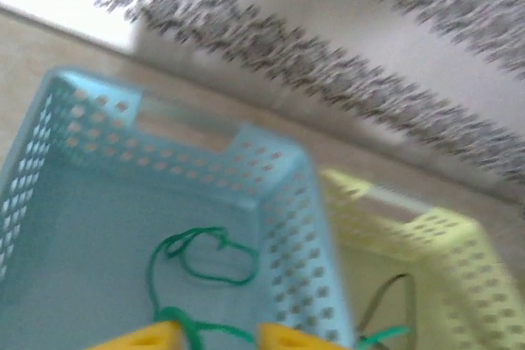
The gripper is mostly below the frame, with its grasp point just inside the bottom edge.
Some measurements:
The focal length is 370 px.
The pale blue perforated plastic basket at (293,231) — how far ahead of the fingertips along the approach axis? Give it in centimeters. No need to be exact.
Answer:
Still 19 centimeters.
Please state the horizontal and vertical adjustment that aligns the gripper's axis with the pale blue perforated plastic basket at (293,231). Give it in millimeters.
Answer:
It's 60 millimeters to the right and 77 millimeters down in the gripper's frame.
